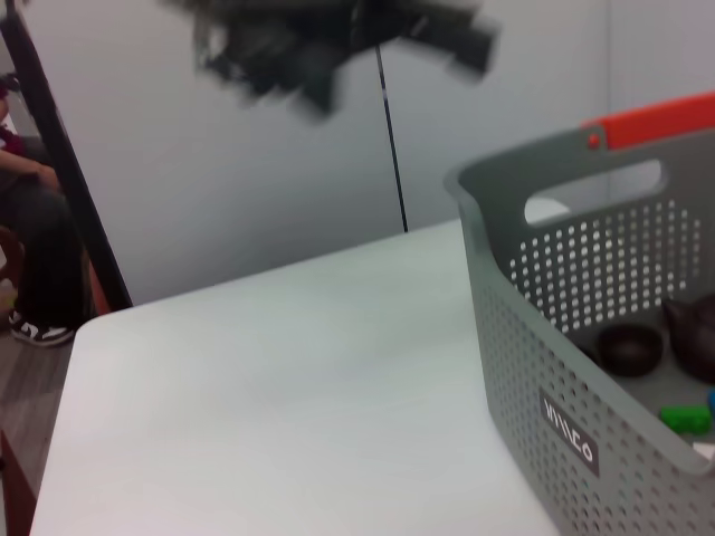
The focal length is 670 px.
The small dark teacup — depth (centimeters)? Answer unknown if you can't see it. 53.5
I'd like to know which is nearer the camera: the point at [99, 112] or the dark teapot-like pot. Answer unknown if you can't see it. dark teapot-like pot
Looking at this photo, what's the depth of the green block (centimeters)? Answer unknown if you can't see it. 47.6
